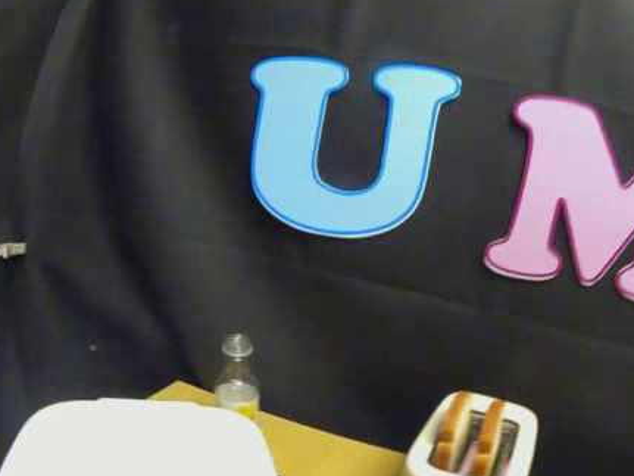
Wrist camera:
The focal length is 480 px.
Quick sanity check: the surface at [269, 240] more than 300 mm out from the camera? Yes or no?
Yes.
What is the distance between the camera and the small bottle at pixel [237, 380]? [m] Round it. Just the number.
0.64
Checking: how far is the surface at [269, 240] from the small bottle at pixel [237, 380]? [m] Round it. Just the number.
0.26
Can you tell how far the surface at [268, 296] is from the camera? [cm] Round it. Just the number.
76
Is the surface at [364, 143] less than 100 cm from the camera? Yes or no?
Yes.
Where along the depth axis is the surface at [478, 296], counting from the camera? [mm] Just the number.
640
